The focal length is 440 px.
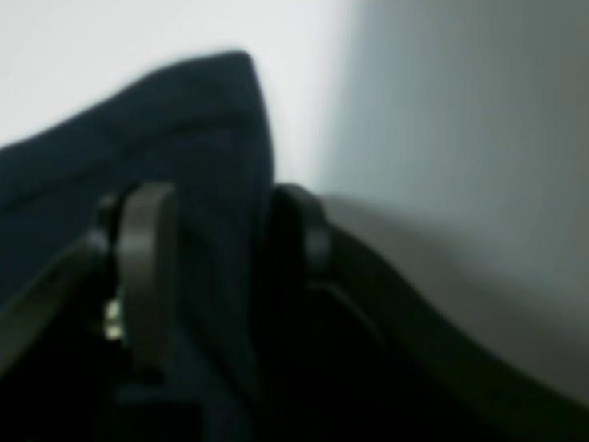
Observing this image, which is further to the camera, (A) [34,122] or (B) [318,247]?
(A) [34,122]

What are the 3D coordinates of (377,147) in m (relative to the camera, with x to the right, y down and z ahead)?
(0.020, -0.019, 0.119)

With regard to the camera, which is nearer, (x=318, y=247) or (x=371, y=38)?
(x=318, y=247)

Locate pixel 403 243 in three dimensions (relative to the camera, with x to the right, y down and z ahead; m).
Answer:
(0.027, 0.006, 0.116)

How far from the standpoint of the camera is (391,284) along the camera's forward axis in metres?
0.08

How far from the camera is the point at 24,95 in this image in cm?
13.2

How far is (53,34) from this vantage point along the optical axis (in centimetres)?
13.4

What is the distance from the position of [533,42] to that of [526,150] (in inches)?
1.03

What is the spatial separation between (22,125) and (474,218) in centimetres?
13.3

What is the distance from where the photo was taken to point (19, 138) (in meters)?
0.13

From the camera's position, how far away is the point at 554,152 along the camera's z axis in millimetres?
115

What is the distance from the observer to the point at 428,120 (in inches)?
4.67

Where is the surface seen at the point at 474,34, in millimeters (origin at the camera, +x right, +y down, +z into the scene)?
(43, -46, 119)

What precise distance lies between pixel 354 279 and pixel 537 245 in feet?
0.18

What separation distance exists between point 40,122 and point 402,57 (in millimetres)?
107

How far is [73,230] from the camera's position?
0.12 m

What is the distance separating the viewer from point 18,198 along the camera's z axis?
12.2cm

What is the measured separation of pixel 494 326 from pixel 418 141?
0.158 feet

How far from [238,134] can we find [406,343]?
0.07 m

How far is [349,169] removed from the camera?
11.9cm
